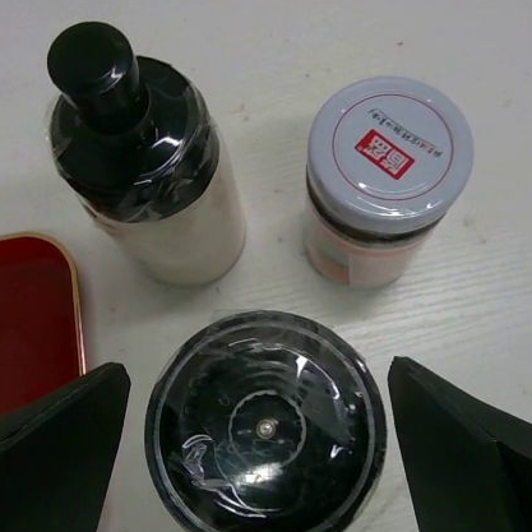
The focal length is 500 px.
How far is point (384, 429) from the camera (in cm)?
12.9
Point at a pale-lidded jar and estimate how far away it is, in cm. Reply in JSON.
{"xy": [387, 175], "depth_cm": 18.3}
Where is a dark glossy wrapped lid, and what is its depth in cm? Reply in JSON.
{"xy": [266, 430], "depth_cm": 12.8}
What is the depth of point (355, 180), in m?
0.18
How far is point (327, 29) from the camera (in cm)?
30.9
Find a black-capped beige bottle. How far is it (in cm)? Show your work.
Pixel: (151, 175)
Endpoints: (79, 200), (205, 106)
Span in the image = √((205 - 79)² + (200 - 106)²) = 157 px
True span ≈ 5.6 cm
Depth = focal length · true span / span in the image = 500 · 5.6 / 157 = 17.8 cm
